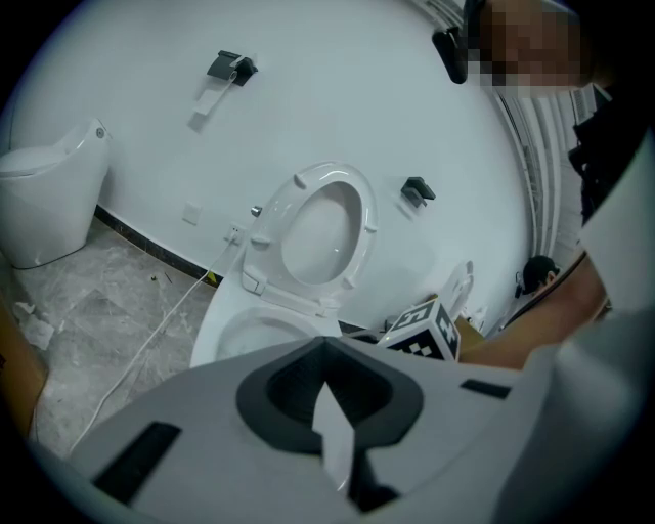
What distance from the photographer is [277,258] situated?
0.39 meters

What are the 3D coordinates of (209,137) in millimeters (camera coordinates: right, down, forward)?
(-538, -570, 488)

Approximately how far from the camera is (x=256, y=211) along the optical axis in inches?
15.83

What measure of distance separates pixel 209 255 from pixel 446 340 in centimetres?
96.4

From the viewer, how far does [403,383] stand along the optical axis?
0.156ft

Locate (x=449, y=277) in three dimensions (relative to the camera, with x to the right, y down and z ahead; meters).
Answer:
(0.752, 0.099, 0.796)

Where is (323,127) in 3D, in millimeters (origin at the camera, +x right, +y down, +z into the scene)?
(-13, -627, 585)

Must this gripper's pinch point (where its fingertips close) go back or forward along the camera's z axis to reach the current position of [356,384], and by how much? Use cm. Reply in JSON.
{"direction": "back", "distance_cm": 4.3}

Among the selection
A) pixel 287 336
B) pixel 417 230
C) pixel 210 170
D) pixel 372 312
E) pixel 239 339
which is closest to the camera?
pixel 239 339

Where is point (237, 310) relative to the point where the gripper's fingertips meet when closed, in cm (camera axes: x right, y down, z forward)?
(-21.1, 5.9, 20.7)

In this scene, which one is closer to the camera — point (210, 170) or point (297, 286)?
point (297, 286)

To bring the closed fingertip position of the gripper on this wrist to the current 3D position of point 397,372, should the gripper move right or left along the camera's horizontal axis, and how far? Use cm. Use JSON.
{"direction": "right", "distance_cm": 2.3}

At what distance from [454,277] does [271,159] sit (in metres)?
1.19

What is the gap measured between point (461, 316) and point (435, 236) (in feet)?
2.17

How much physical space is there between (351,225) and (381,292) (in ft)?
2.42

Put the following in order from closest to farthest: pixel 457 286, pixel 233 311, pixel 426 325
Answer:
1. pixel 426 325
2. pixel 233 311
3. pixel 457 286

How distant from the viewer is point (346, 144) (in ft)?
2.10

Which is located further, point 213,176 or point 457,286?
point 457,286

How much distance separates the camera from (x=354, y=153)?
663mm

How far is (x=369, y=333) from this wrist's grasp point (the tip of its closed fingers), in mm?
167

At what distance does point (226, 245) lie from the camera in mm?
713

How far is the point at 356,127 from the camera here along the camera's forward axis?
609mm

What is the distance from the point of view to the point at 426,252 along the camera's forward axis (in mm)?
1003

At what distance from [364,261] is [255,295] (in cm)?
34.4

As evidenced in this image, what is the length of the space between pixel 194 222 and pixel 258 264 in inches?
22.86

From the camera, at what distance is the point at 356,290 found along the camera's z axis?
1009 mm

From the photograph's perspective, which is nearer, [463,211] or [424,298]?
[463,211]
